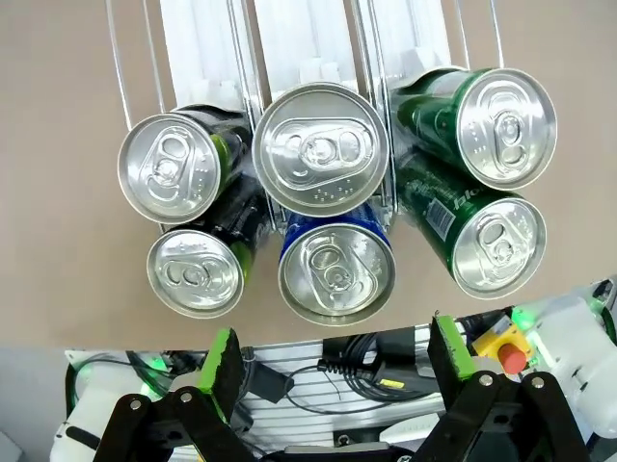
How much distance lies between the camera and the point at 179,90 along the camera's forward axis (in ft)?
0.777

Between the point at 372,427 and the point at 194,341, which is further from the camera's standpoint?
the point at 372,427

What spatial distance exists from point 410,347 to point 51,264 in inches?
20.00

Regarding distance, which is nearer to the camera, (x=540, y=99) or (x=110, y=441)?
(x=110, y=441)

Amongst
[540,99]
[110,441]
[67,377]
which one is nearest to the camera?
[110,441]

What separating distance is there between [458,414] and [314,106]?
0.374ft

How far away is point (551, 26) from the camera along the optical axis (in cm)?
21.0

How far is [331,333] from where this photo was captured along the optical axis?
0.340 m

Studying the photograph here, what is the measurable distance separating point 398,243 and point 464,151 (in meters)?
0.174

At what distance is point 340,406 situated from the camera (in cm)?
59.0

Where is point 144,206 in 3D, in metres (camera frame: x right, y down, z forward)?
(-0.082, -0.020, 0.153)

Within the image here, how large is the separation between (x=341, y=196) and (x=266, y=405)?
0.561 metres

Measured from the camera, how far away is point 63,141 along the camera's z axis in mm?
256

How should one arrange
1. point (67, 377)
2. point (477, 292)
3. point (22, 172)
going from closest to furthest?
point (477, 292)
point (22, 172)
point (67, 377)

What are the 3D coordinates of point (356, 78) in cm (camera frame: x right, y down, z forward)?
(3.1, -12.5, 23.6)

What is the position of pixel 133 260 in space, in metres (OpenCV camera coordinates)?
(-0.176, 0.013, 0.307)

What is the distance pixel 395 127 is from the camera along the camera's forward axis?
0.799 feet

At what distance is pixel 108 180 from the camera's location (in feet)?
0.899

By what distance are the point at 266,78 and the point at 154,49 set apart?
0.326 feet

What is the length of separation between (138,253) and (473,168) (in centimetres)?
29.4

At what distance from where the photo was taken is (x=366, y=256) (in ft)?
0.479

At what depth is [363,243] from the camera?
0.144 meters

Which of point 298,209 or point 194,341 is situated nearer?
point 298,209
